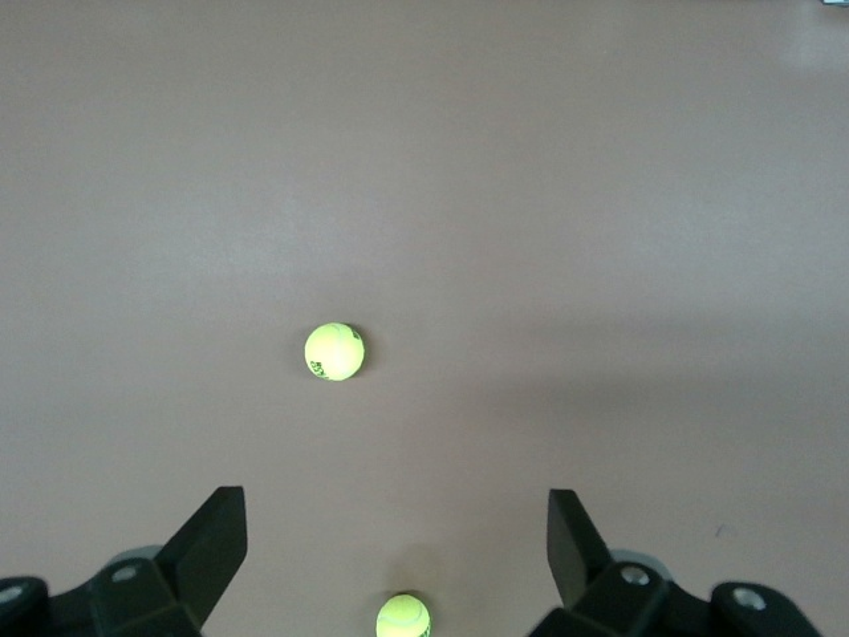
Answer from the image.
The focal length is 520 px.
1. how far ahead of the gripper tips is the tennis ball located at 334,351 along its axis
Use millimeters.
417
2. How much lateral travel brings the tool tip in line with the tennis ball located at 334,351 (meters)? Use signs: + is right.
-0.10
